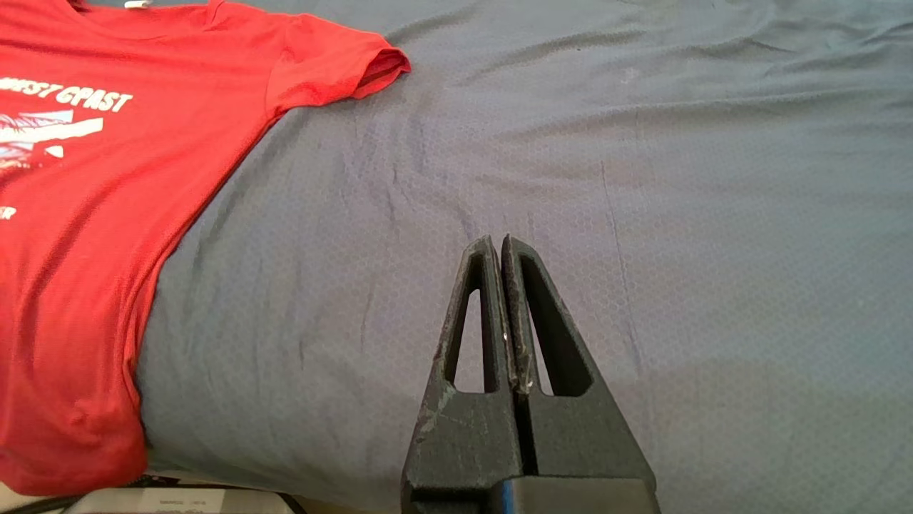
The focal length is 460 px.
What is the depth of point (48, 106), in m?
0.449
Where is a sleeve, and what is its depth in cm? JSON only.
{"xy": [340, 63], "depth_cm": 45.5}
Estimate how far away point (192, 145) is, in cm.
41.9
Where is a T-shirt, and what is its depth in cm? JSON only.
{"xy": [147, 91], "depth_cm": 46.7}
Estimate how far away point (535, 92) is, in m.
0.461
